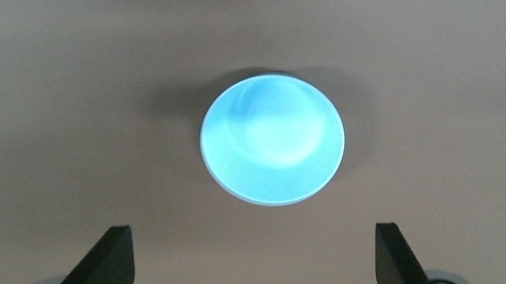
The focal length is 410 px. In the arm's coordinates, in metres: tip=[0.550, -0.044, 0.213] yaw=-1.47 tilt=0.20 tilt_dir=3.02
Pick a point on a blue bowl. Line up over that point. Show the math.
Blue bowl: at (273, 134)
Where the gripper would land: (276, 80)
Error right in the image ≈ -0.005 m
Error up in the image ≈ -0.055 m
Image right, in the arm's axes = (cos(yaw), sin(yaw)) = (cos(-1.47), sin(-1.47)) = (0.101, -0.995)
Image up, in the arm's axes = (-sin(yaw), cos(yaw)) = (0.995, 0.101)
Move = error right × image right + error up × image up = -0.005 × (0.101, -0.995) + (-0.055) × (0.995, 0.101) = (-0.055, -0.001) m
New position = tip + move = (0.550, -0.044) + (-0.055, -0.001) = (0.495, -0.045) m
Length of the move = √((-0.055)² + (-0.001)²) = 0.055 m
Lined up before moving (within 0.02 m)? 0.055 ≥ 0.02, so no
